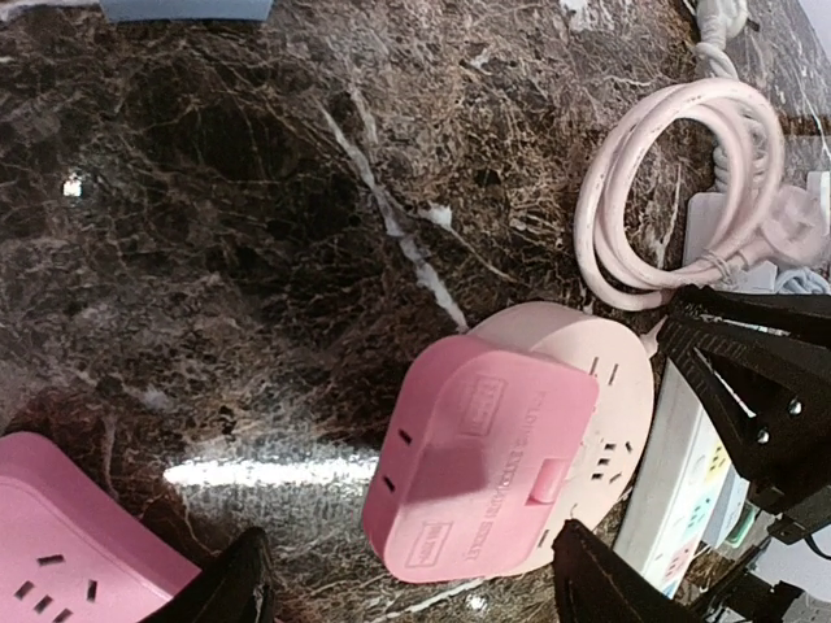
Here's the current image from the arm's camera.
The approach-axis offset between the TCP and the white power strip at <684, 466> is 7.9 centimetres.
In this image, the white power strip at <684, 466> sits on the gripper's right.
